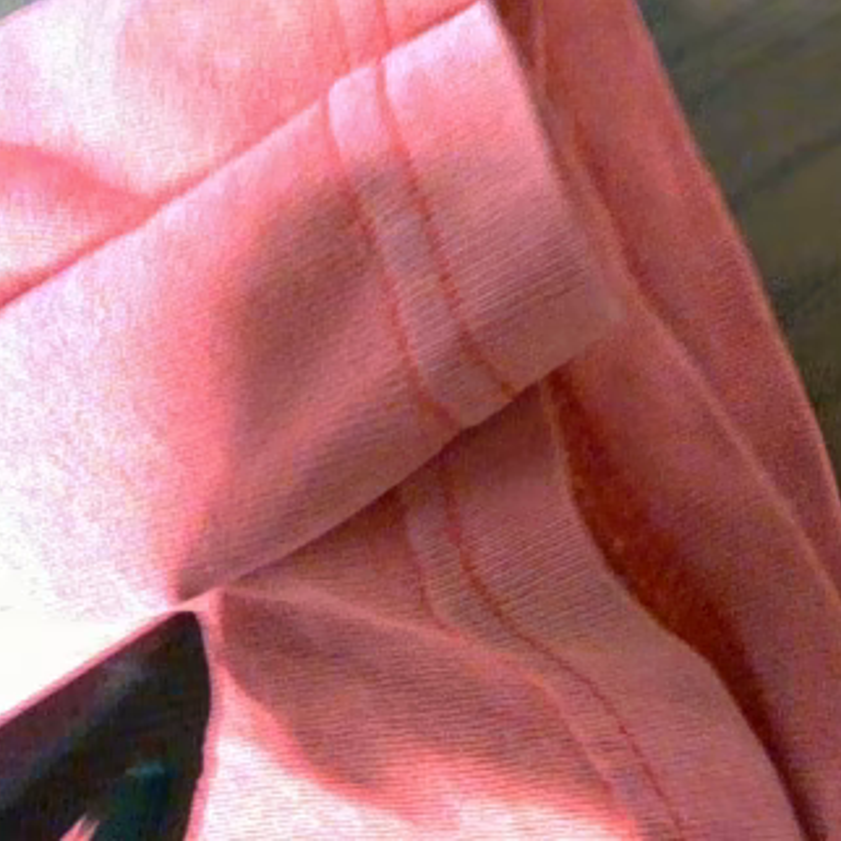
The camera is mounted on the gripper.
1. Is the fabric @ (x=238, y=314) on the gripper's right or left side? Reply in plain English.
Relative to the gripper, the fabric @ (x=238, y=314) is on the left.
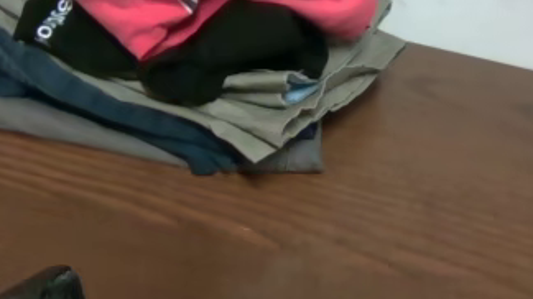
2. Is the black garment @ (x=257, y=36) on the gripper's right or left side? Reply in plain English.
Relative to the gripper, the black garment @ (x=257, y=36) is on the left.
